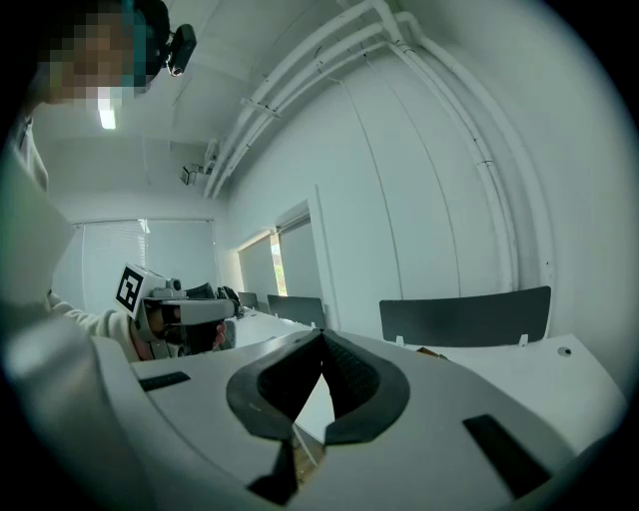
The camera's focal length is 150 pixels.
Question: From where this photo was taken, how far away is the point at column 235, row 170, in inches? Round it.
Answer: 88 in

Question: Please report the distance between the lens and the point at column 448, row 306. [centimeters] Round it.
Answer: 51 cm

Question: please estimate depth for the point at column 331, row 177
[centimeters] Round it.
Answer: 100 cm

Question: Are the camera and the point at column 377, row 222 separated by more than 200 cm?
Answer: No

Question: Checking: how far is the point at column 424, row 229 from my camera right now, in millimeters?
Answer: 672 mm

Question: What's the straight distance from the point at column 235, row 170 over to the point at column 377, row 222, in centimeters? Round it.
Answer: 268 cm

